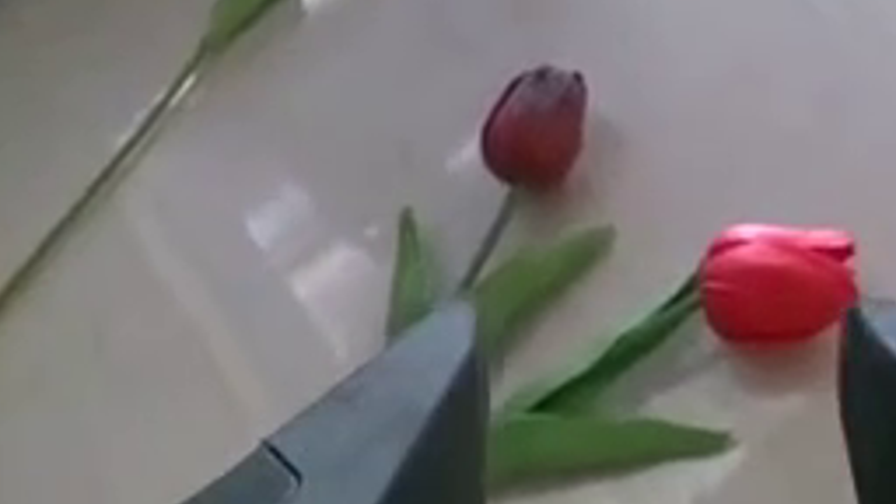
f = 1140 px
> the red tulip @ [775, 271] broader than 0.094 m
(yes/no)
No
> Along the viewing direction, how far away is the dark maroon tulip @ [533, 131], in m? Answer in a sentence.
In camera coordinates, the dark maroon tulip @ [533, 131] has a depth of 0.384 m.
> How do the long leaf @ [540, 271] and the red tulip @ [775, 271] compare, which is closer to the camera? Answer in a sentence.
Weighing the long leaf @ [540, 271] against the red tulip @ [775, 271] for camera distance, the nearer is the red tulip.
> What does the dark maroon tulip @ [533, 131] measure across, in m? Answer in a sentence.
The physical width of the dark maroon tulip @ [533, 131] comes out to 0.034 m.
